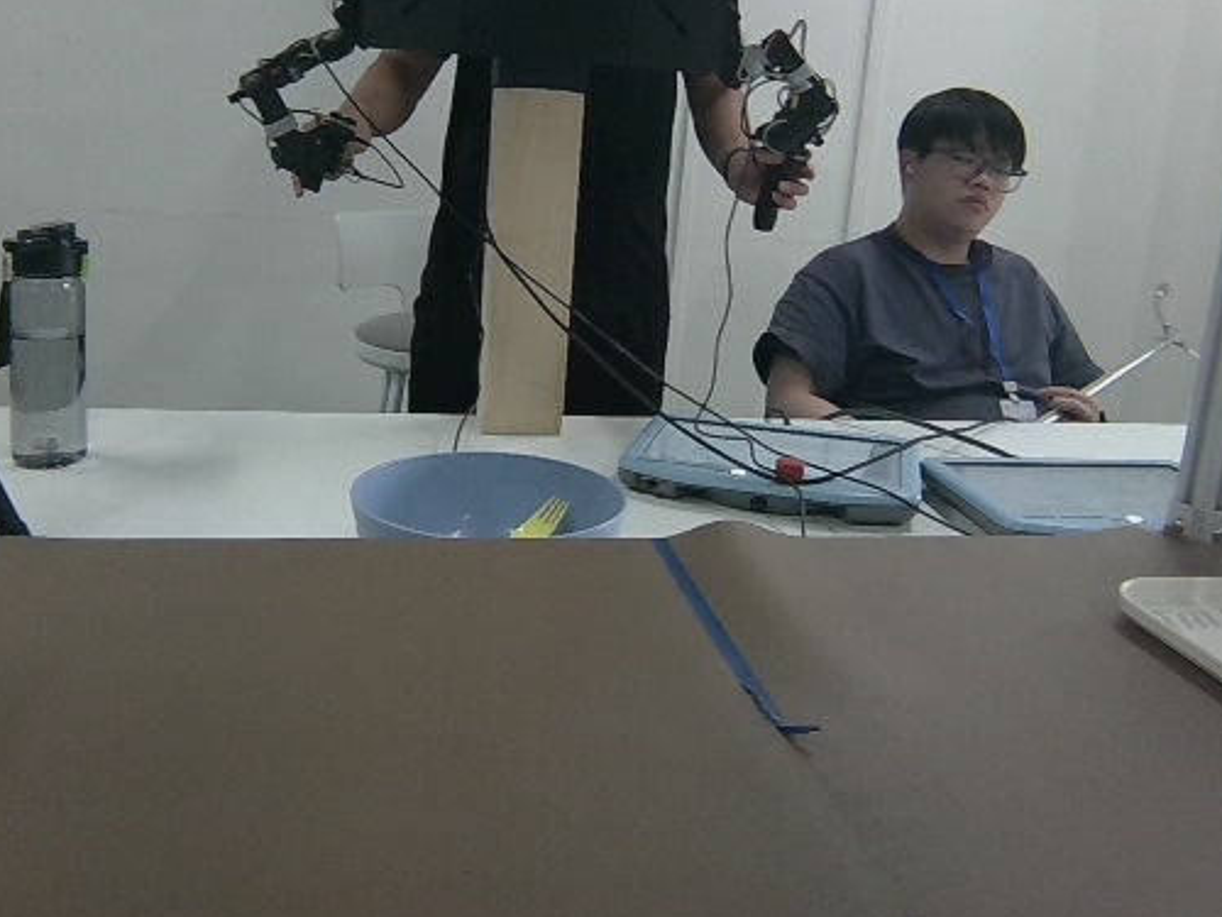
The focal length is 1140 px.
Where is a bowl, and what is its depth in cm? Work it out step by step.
Position in the image: (441, 495)
Edges: (350, 495), (624, 495)
Span in the image = 624 - 350 = 274 px
Real span ≈ 19.6 cm
Depth = focal length · real span / span in the image = 1140 · 19.6 / 274 = 81.5 cm
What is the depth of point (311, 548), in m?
0.666
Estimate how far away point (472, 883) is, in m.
0.389
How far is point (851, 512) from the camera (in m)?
1.057
